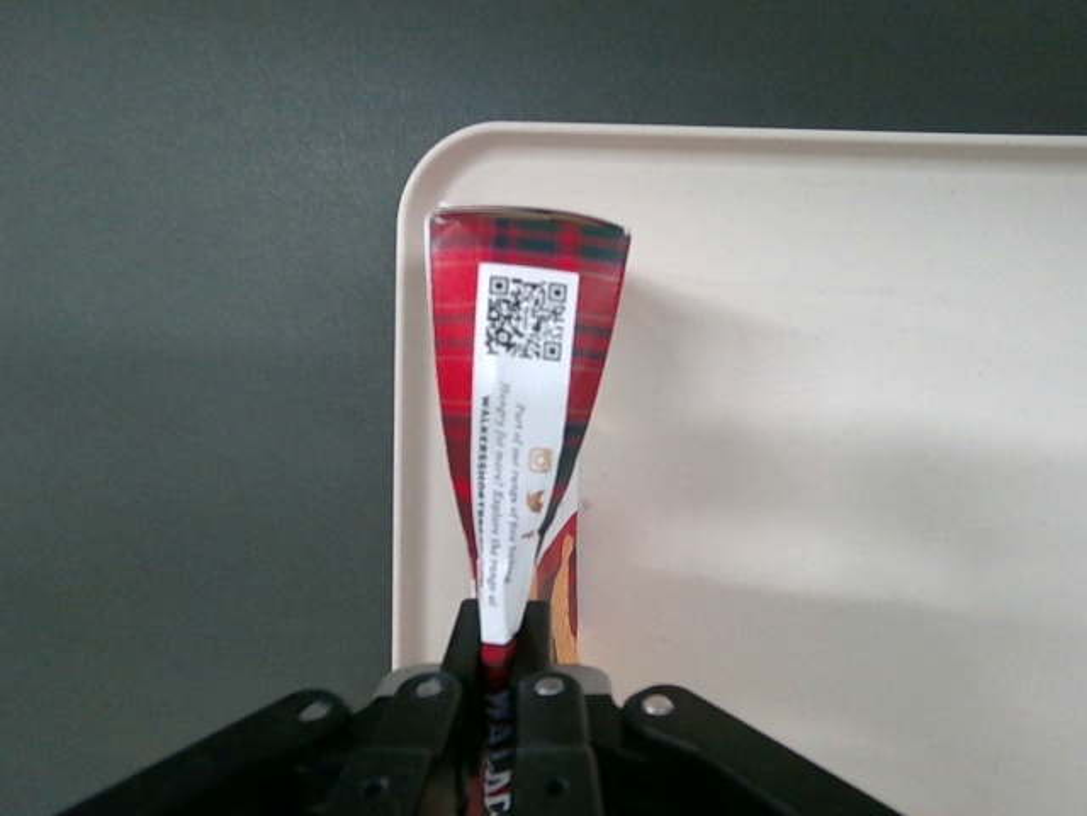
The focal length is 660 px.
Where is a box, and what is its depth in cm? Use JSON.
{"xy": [518, 408], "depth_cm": 12.0}
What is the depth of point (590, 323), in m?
0.120
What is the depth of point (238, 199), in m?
0.240
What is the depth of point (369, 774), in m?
0.087
